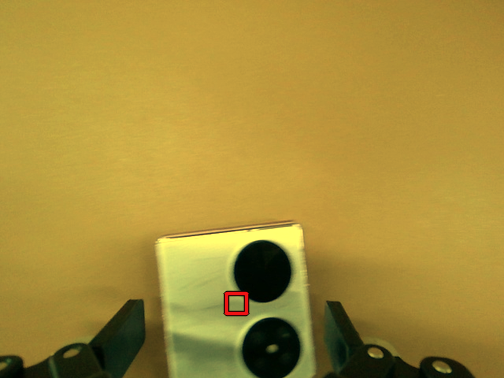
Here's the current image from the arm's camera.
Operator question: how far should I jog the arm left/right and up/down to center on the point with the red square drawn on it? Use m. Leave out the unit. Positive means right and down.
[+0.001, -0.007]
